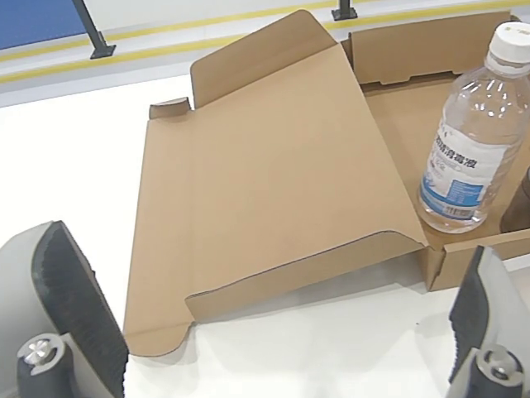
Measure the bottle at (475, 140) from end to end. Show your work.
Physical size ≈ 18.2 cm
Endpoints: (440, 230), (523, 23)
Size in the image = √((523 − 440)² + (230 − 23)²) = 223 px
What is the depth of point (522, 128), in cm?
28.0
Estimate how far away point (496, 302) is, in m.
0.10
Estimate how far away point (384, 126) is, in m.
0.47
